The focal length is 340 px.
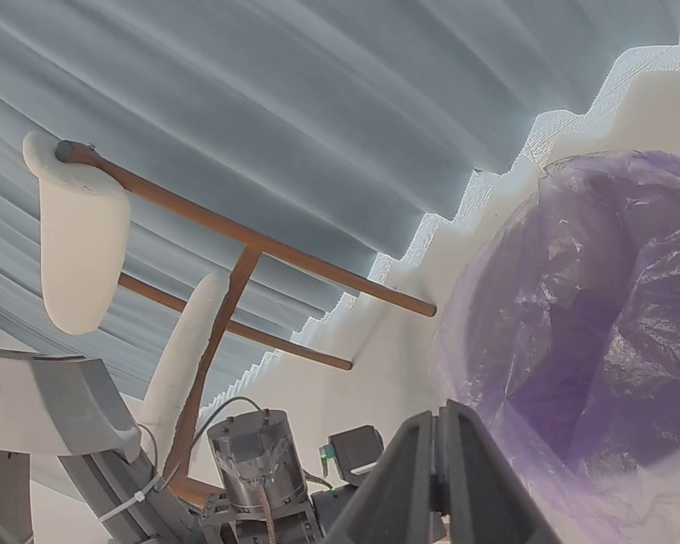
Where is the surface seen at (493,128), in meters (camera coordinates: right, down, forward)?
(0.290, -0.282, 0.589)

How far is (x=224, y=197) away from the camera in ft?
2.748

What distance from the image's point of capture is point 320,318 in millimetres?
1242

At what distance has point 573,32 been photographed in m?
0.406

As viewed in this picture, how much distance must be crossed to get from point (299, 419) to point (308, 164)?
79.2 cm

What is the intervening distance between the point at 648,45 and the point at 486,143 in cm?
37.8

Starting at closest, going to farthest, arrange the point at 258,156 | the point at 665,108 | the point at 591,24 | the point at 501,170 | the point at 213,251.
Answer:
the point at 665,108 → the point at 591,24 → the point at 501,170 → the point at 258,156 → the point at 213,251

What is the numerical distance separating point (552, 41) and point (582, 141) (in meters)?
0.187

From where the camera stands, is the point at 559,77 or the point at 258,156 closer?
the point at 559,77

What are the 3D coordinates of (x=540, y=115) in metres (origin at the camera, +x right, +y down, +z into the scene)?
(0.392, -0.319, 0.569)

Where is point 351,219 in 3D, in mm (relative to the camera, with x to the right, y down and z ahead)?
(25, -128, 842)

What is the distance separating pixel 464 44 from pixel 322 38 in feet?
0.817

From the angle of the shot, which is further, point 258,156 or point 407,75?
point 258,156

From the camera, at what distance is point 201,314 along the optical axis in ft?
1.664

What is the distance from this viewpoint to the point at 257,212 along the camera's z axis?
83.2 cm

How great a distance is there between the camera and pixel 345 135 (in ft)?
2.152

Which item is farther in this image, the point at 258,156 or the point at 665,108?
the point at 258,156

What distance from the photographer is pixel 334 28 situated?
47.9 cm

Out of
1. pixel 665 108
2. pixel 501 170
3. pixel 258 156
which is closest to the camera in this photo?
pixel 665 108

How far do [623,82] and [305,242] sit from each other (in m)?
0.769

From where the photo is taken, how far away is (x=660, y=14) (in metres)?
0.311

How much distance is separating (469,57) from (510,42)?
0.266 ft

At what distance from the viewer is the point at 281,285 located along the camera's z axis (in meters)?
1.136
